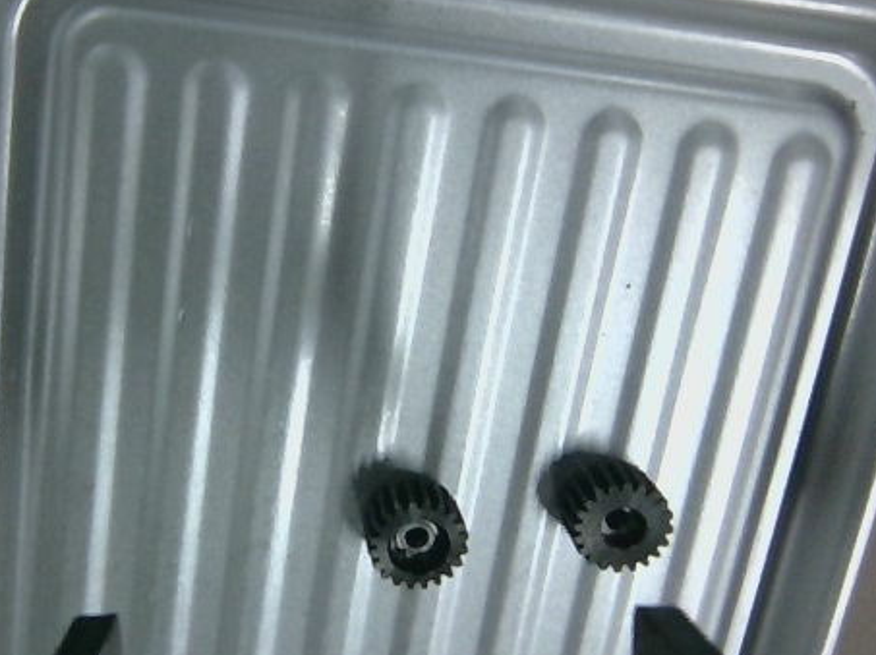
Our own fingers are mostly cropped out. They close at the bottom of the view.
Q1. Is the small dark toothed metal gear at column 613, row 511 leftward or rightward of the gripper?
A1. Measured against the claw, the small dark toothed metal gear at column 613, row 511 lies right.

